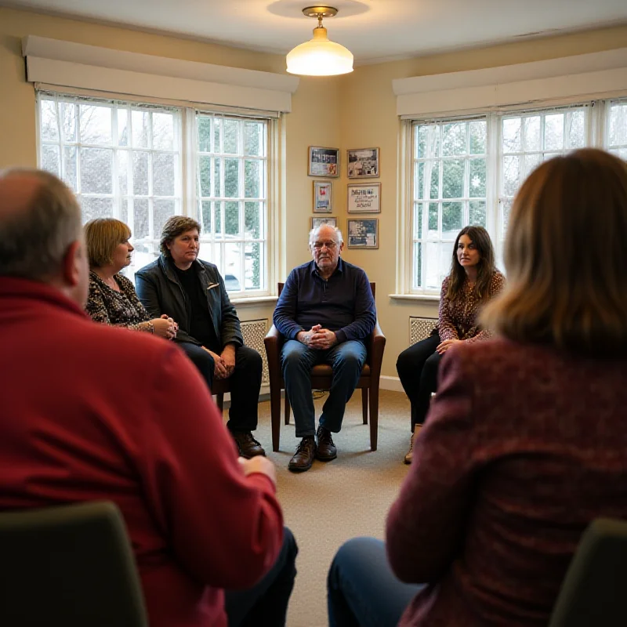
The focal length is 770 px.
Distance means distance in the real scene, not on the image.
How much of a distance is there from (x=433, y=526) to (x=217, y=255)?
4.52 m

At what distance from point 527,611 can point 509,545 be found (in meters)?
0.10

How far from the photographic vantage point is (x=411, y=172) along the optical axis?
5.79 meters

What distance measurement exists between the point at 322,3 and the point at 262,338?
7.81ft

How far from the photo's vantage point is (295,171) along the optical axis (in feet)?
18.9

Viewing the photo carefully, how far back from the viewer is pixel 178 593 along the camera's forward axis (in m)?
1.17

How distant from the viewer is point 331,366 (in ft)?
13.8

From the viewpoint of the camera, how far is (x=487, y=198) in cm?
542

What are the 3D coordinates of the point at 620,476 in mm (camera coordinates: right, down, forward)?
(412, 218, 1030)

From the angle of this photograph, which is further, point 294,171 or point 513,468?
point 294,171

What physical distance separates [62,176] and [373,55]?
2.41 m

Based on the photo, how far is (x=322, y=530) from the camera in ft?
10.6

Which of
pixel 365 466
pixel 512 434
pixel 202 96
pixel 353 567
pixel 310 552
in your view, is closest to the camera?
pixel 512 434

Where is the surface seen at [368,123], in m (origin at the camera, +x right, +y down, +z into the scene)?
(0.42, -1.45, 5.86)

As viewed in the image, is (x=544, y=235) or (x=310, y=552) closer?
(x=544, y=235)

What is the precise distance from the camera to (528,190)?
3.81 feet

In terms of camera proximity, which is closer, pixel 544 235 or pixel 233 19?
pixel 544 235

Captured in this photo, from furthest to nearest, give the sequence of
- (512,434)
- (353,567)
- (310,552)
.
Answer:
(310,552), (353,567), (512,434)

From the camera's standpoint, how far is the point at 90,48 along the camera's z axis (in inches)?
181

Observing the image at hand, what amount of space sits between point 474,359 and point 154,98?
435cm

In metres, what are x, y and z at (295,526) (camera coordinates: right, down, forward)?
(-0.08, 0.90, 3.26)

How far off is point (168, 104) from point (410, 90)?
174 centimetres

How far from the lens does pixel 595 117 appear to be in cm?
499
